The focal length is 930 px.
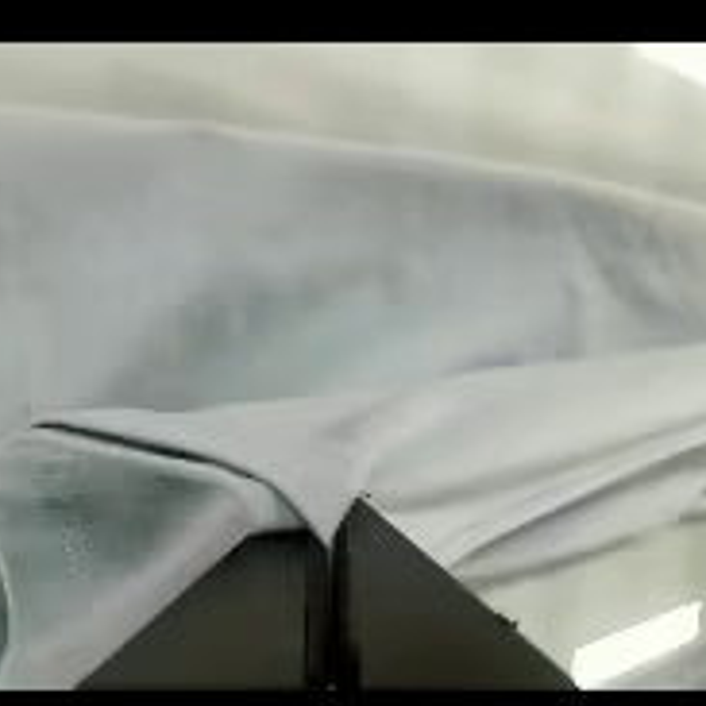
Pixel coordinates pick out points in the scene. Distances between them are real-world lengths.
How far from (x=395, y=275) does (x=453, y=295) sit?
0.031m

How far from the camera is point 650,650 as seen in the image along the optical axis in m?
0.502

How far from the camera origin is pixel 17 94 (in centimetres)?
22.8

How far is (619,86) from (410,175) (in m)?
0.157

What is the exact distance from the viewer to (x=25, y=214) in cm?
22.9

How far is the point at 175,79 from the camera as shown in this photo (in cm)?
26.0

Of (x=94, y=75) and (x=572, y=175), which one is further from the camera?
(x=572, y=175)

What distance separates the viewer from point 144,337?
253mm

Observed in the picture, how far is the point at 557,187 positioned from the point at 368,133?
0.106 m

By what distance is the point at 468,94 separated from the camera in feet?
1.158

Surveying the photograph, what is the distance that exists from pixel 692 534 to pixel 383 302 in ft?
0.997

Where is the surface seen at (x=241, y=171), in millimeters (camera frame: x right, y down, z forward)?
(-33, -54, 276)

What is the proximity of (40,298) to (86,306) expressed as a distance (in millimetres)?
13

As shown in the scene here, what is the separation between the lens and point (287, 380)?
290 millimetres

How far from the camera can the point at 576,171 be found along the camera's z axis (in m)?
0.409

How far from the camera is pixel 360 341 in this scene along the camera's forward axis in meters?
0.312

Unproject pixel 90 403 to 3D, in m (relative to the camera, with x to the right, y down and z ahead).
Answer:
(-0.069, 0.013, 0.242)

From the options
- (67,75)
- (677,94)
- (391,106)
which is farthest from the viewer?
(677,94)

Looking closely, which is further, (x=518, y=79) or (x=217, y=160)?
(x=518, y=79)

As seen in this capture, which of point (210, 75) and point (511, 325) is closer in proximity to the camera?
point (210, 75)

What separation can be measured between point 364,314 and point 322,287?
21mm

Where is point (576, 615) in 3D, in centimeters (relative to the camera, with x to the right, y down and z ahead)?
(10.8, 12.7, 44.6)

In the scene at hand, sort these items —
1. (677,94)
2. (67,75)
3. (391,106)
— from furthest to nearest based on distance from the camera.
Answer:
(677,94)
(391,106)
(67,75)
